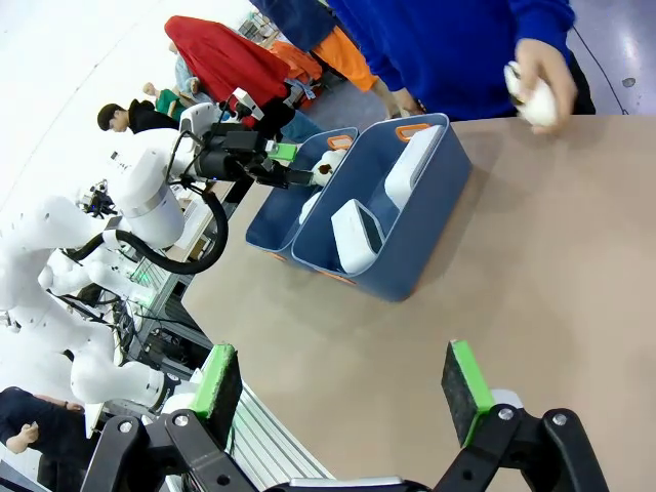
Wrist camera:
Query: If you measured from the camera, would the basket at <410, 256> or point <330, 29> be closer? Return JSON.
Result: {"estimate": "basket at <410, 256>"}
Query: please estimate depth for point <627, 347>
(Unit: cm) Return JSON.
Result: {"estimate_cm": 26.4}
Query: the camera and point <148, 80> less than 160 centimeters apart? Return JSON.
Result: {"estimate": false}
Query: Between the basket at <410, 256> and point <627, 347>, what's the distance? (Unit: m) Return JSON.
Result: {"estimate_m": 0.292}
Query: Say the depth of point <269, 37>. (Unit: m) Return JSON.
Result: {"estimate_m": 3.526}
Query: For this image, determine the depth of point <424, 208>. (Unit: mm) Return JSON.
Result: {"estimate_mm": 477}
